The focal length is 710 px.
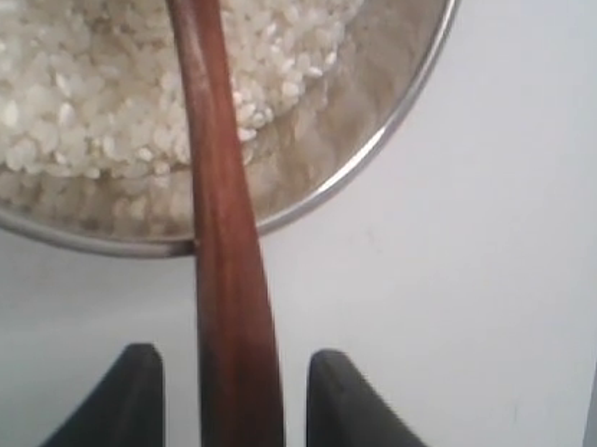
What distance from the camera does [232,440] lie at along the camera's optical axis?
3.95 inches

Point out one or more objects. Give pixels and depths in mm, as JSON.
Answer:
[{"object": "spoon", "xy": [236, 357], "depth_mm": 100}]

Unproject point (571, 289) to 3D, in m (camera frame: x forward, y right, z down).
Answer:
(0.357, 0.132, 0.032)

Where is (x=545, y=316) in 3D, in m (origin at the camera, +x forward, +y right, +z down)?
(0.343, 0.115, 0.044)

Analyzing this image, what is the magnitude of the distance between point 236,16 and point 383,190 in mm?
116

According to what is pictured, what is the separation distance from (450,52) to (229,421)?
8.08 inches

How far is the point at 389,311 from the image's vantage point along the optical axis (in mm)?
265

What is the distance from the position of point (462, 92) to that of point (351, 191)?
68 millimetres

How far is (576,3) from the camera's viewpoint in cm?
32.6

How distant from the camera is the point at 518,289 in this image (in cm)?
32.4

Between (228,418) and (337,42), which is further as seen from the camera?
(337,42)

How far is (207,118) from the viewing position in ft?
0.331

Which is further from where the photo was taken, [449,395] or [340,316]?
[449,395]

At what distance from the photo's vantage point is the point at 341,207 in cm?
24.2

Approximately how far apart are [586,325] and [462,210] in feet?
0.415

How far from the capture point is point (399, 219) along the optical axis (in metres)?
0.263

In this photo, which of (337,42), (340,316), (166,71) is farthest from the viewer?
(340,316)

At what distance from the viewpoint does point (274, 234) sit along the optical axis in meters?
0.223
